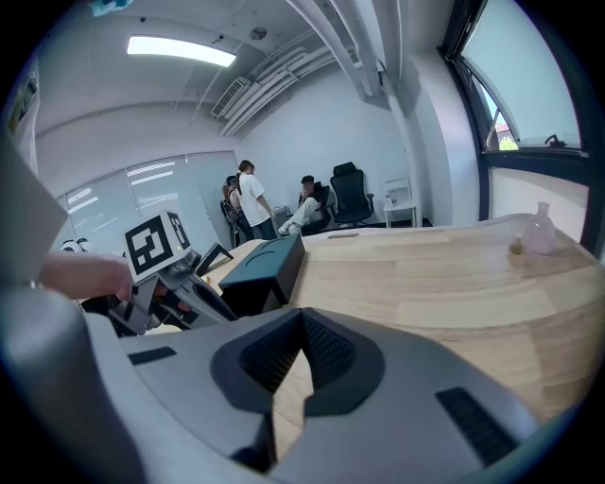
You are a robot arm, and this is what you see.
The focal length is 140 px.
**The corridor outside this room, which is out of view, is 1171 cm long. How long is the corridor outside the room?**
The corridor is 1171 cm long.

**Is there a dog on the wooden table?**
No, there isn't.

**For the spot at (407, 176) and the box at pixel (265, 266), whose distance to the camera is larger?**
The spot at (407, 176)

**Tell me the distance from the viewpoint to the spot at (222, 164). In metres, please.**
~2.65m

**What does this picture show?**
A fisheye view over gripper jaws shows a wooden table with a dark box and a small pale vase, in a white room with a few people and office chairs in the background.

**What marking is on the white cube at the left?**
Black-and-white square marker patterns

**Is the spot at (241, 221) less than 6m out from the lens?**
Yes

**Which is nearest the camera out of the spot at (250, 133) and the spot at (208, 304)?**
The spot at (208, 304)

